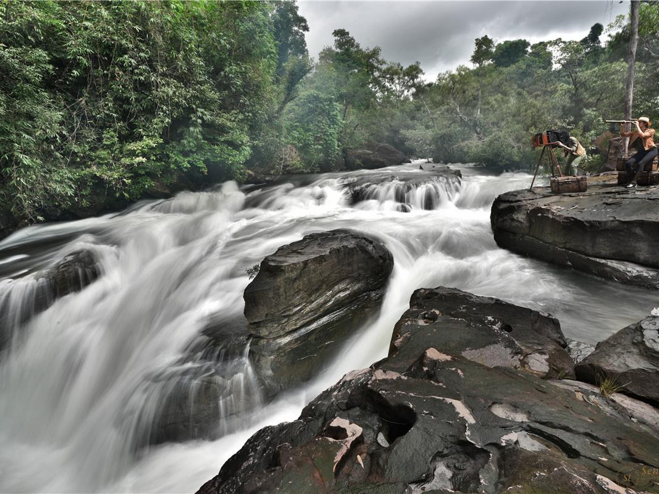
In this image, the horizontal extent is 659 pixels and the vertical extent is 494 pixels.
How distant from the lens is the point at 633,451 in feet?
5.27

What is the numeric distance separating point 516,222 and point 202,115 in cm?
1025

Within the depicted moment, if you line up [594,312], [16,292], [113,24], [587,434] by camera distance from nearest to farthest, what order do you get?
[587,434] → [594,312] → [16,292] → [113,24]

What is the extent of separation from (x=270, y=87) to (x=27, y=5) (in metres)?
8.73

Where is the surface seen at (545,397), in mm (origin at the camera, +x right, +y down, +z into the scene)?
(1395, 980, 2018)

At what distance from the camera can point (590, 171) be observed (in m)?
11.9

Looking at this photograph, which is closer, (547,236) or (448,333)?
(448,333)

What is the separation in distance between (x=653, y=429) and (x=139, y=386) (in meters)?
5.32

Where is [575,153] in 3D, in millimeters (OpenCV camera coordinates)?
(5339, -2032, 6771)

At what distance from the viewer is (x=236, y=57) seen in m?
12.3

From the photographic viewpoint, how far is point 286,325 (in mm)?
4286

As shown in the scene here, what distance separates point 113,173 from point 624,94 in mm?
19756

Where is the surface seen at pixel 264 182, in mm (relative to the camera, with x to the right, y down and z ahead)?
(-3448, -3408, 16023)

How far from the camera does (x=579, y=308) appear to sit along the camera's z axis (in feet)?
15.2

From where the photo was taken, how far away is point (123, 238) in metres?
8.00

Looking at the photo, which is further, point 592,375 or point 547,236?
point 547,236

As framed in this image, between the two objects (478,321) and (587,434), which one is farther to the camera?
(478,321)

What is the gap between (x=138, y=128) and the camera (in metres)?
9.18

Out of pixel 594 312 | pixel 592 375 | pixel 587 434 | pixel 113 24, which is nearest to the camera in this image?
pixel 587 434

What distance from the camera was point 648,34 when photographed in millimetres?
14019

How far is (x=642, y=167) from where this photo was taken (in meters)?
5.83

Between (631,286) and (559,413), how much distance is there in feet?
15.0

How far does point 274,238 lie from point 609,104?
1639 centimetres
